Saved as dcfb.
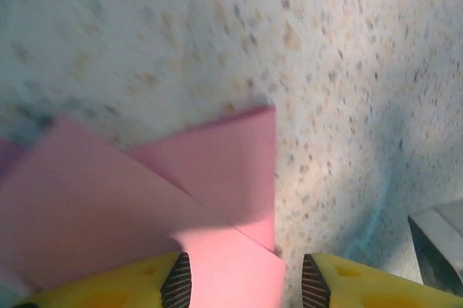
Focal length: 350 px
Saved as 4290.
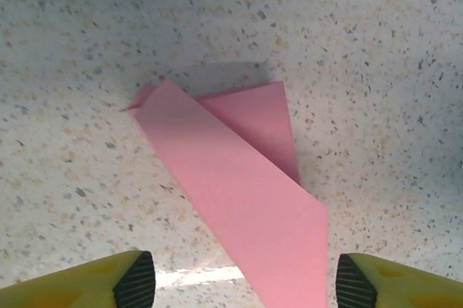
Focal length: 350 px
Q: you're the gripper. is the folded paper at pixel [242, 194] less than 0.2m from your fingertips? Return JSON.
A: {"value": true}
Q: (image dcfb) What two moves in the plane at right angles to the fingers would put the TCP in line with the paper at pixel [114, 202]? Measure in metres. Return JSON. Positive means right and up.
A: {"right_m": -0.028, "up_m": 0.027}
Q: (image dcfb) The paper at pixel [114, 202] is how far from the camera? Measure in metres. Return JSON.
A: {"value_m": 0.075}
